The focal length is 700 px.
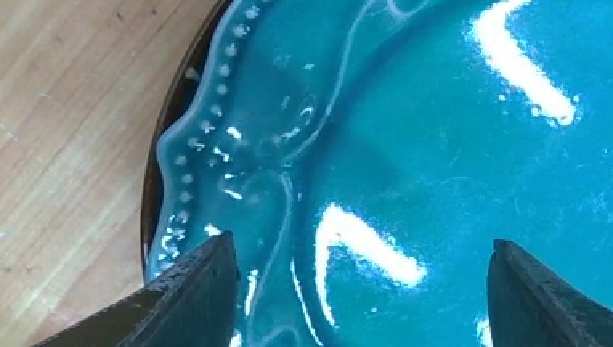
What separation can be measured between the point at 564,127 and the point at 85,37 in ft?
0.41

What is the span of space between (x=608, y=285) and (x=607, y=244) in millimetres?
13

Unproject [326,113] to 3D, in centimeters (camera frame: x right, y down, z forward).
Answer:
(0.5, -1.4, 16.6)

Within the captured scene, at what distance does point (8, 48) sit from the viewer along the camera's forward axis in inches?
6.96

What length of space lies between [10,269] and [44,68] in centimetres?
5.8

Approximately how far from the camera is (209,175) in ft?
0.53

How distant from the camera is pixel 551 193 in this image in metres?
0.19

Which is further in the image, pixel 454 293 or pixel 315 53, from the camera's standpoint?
pixel 454 293

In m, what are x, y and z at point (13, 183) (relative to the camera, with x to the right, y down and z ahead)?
(-0.076, 0.003, 0.189)

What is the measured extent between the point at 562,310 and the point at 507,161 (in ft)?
0.29

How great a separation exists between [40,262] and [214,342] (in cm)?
9.3

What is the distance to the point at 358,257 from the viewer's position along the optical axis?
0.608 ft

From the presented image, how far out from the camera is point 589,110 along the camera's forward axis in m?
0.18

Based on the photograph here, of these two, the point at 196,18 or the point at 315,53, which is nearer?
the point at 315,53

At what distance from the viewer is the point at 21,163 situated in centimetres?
18.7

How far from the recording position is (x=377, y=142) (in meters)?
0.18

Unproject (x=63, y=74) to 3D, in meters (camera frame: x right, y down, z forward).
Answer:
(-0.061, -0.025, 0.180)

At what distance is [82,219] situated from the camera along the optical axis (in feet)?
0.64

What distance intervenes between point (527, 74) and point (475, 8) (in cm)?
2.4

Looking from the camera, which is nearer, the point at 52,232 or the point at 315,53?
the point at 315,53

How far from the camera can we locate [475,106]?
176 mm
